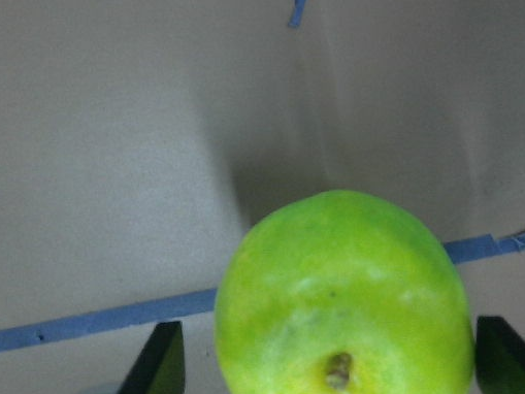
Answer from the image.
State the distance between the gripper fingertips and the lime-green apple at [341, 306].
4.3 cm
